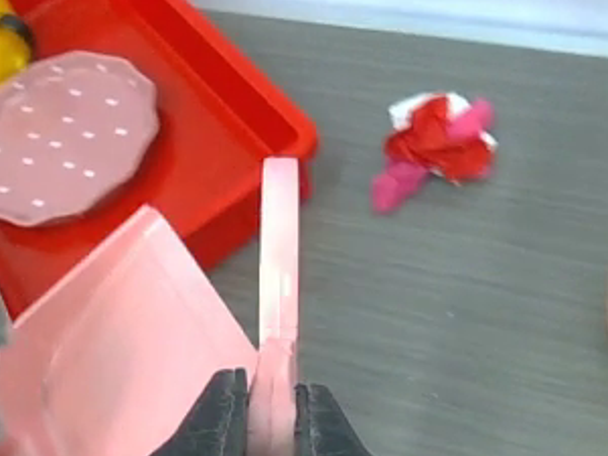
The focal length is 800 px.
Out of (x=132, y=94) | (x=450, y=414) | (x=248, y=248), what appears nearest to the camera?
(x=450, y=414)

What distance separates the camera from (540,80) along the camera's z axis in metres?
0.680

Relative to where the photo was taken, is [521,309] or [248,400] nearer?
[248,400]

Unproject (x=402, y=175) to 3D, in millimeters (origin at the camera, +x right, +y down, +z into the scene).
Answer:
(77, -40, 632)

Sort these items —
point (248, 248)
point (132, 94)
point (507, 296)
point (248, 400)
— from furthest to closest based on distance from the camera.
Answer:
point (132, 94) → point (248, 248) → point (507, 296) → point (248, 400)

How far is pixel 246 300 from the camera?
24.44 inches

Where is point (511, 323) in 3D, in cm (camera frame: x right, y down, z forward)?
(14.9, 6.9, 56.9)

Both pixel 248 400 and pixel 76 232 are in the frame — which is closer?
pixel 248 400

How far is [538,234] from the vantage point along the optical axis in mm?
603

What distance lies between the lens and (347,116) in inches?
27.59

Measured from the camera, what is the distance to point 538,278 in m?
0.584

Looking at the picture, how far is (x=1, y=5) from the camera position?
0.760 metres

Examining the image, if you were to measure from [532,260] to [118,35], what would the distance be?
0.472 meters

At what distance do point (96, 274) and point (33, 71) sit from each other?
0.415 m

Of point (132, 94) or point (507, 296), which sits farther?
point (132, 94)

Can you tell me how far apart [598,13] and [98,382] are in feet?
1.746

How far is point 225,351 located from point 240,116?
371 mm

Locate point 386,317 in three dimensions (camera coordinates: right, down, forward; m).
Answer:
(0.061, 0.067, 0.590)

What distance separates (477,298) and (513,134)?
15.3cm

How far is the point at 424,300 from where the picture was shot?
0.591m

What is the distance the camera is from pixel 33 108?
76.5cm

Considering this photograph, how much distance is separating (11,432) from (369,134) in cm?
40.1

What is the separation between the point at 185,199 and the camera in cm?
68.4
